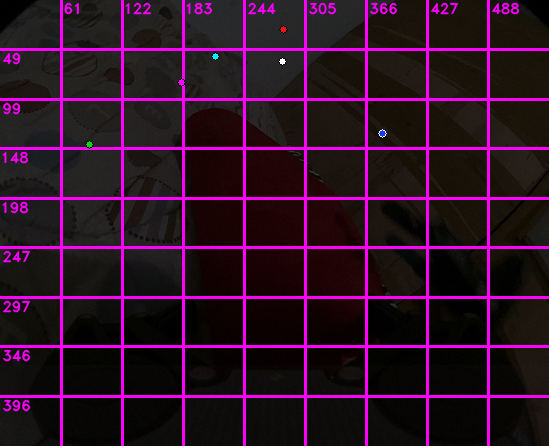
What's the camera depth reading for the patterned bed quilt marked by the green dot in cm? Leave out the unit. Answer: 15.2
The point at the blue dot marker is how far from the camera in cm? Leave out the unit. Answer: 86.4
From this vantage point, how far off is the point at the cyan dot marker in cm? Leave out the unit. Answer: 49.8
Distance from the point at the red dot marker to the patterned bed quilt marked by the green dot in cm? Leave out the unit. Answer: 140.7
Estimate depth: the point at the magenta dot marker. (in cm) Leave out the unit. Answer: 34.2
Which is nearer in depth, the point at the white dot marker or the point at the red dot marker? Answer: point at the red dot marker
